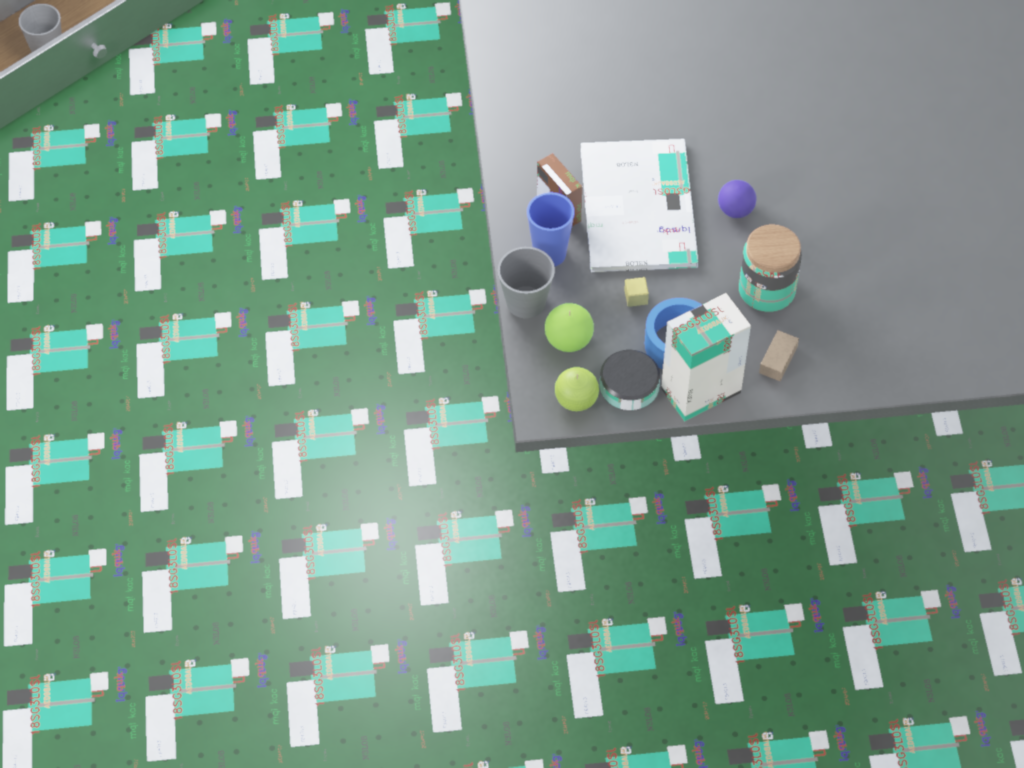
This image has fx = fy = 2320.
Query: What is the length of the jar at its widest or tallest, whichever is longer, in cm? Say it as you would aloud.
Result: thirteen centimetres
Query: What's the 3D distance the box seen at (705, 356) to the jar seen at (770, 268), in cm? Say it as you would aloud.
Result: twenty-one centimetres
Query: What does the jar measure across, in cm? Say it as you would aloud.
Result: eight centimetres
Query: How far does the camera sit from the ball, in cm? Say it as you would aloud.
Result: three hundred forty-two centimetres
